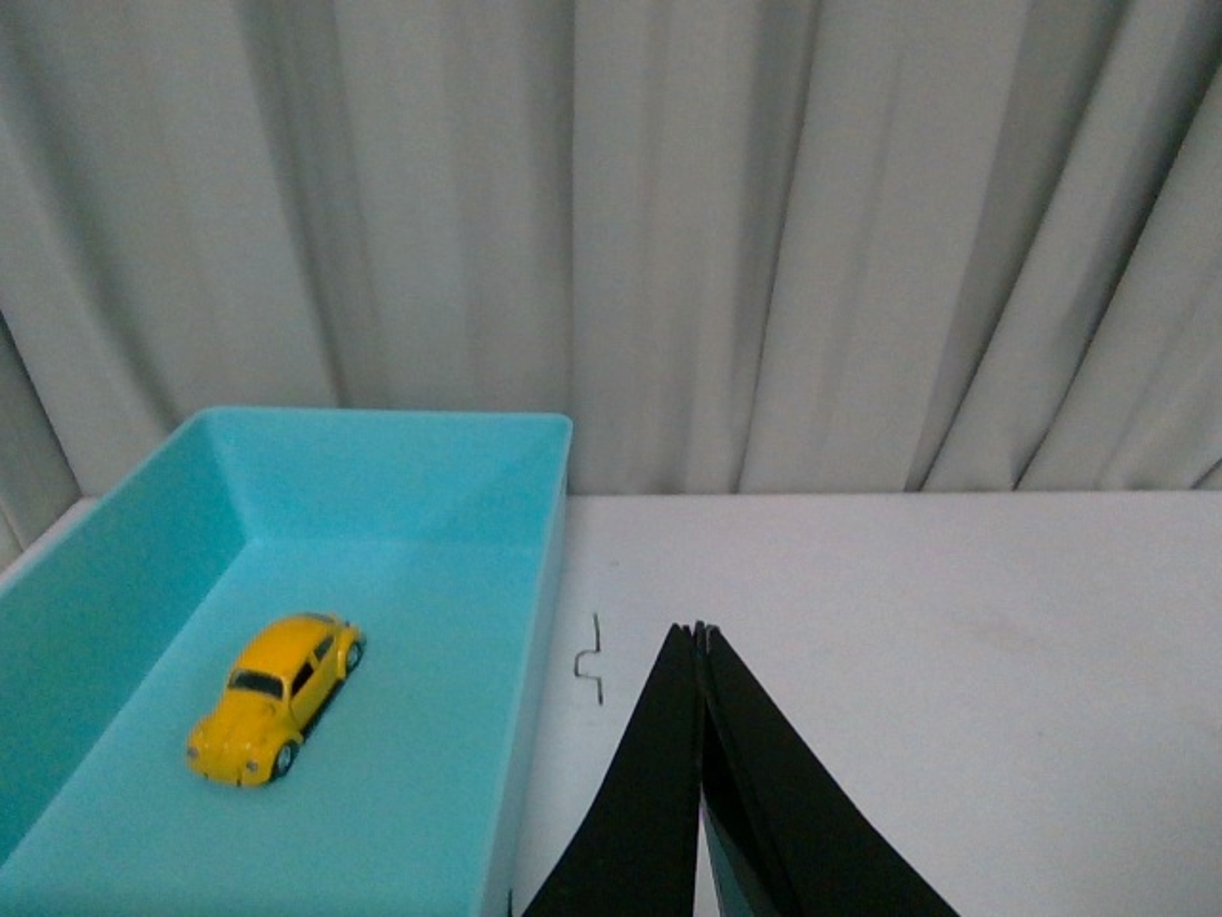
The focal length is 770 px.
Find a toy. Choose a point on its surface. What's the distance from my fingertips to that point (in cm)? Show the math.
Where the fingertips would meet: pixel (677, 630), depth ≈ 10.2 cm
Toy: pixel (281, 679), depth ≈ 37.4 cm
Ahead = object depth − fingertip depth = 37.4 − 10.2 = 27.2 cm
Right of the fingertips ≈ -17.1 cm
Down from the fingertips ≈ 8.2 cm
Total distance = √(ahead² + right² + down²) = √(27.2² + (-17.1)² + 8.2²) = 33.2 cm
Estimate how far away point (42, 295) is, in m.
0.486
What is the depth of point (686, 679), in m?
0.085
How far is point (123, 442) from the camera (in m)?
0.555
